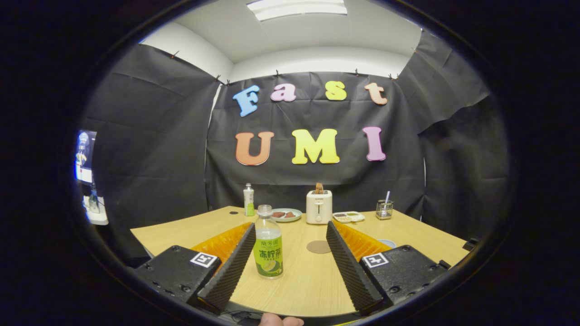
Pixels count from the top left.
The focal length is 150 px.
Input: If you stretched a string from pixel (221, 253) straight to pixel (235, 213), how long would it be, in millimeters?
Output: About 762mm.
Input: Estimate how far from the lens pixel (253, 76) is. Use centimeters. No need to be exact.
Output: 120cm or so.
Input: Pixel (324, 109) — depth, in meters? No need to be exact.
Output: Roughly 1.01m from the viewpoint.
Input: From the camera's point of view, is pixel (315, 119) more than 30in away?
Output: yes
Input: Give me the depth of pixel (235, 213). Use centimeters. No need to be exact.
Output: About 74cm from the camera.
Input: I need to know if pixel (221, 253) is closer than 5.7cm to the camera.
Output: no
